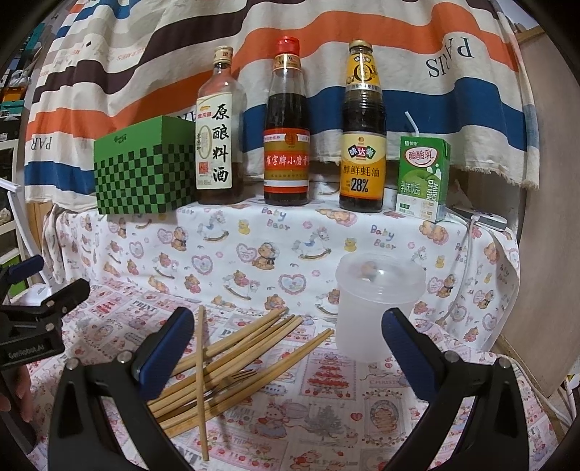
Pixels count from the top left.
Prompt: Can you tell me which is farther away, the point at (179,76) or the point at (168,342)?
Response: the point at (179,76)

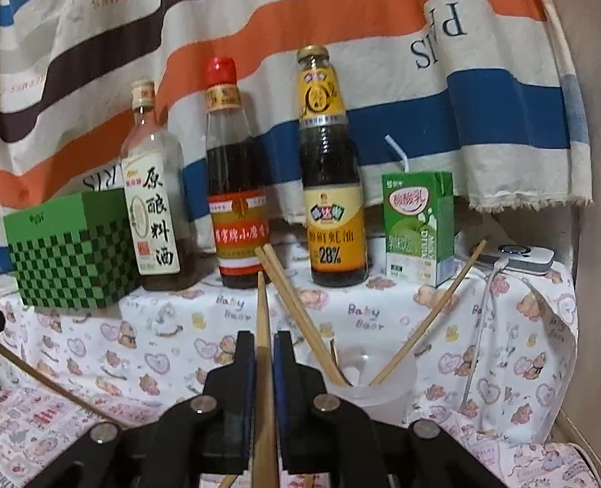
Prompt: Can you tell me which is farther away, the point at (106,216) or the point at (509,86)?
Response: the point at (106,216)

